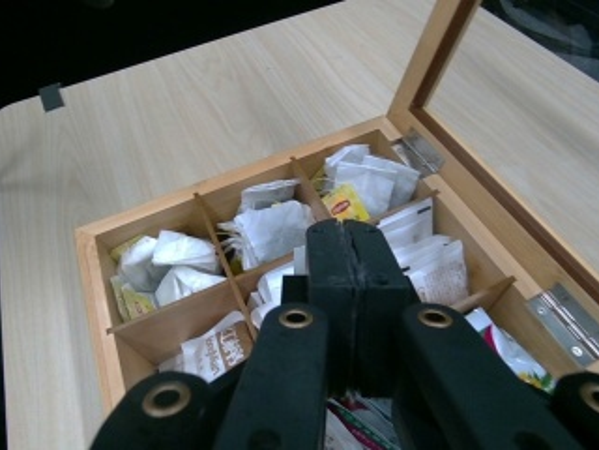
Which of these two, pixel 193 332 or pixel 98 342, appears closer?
pixel 98 342

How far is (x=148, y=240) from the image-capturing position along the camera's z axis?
0.877ft

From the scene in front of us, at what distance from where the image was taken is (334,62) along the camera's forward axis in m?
0.469

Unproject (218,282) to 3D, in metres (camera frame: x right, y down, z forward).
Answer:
(-0.049, 0.035, 0.248)

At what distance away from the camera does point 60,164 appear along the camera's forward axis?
0.399 m

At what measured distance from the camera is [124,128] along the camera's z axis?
0.424m

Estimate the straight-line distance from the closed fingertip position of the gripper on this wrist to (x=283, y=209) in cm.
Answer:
15.3

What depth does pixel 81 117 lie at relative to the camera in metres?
0.438

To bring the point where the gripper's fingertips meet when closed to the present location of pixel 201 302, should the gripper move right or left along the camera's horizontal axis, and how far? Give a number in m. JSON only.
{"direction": "left", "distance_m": 0.066}

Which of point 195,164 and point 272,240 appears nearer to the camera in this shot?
point 272,240

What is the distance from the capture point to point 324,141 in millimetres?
290

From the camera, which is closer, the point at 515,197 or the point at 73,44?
the point at 515,197

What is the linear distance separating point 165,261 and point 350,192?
0.126 m

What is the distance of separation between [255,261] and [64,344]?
0.541 feet

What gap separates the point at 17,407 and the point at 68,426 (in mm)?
40

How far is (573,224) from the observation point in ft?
1.072

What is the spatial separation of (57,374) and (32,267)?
0.325ft

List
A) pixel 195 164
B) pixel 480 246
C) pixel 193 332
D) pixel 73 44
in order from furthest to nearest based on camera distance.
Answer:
pixel 73 44 > pixel 195 164 > pixel 193 332 > pixel 480 246

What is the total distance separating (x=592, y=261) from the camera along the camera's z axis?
12.06 inches

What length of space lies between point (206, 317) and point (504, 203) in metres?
0.188

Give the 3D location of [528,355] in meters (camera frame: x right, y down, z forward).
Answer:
(0.122, 0.069, 0.214)

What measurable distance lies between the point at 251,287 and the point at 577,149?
13.16 inches

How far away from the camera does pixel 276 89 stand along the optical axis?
1.468 feet

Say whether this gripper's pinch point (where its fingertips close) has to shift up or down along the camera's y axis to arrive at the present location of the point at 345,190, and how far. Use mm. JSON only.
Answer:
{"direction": "up", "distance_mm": 29}

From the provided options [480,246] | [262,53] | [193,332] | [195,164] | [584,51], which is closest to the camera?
[480,246]

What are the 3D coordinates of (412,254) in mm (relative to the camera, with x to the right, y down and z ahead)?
(69, 18, 248)

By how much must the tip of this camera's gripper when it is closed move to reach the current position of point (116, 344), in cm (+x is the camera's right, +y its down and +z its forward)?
(-10.6, 5.6, 10.2)
